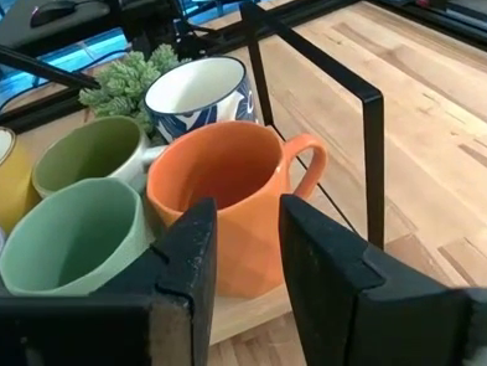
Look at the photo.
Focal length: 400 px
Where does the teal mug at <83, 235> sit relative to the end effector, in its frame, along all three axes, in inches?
4.0 left, then 4.1 down, then 5.7 forward
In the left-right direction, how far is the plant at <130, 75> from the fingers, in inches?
3.7 left
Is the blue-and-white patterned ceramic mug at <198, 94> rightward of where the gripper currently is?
No
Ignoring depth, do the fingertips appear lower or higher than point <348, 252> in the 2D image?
Higher
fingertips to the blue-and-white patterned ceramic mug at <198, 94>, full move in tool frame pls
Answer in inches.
0.8 left, then 1.0 down, then 9.0 forward
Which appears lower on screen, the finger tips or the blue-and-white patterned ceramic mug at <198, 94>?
The finger tips
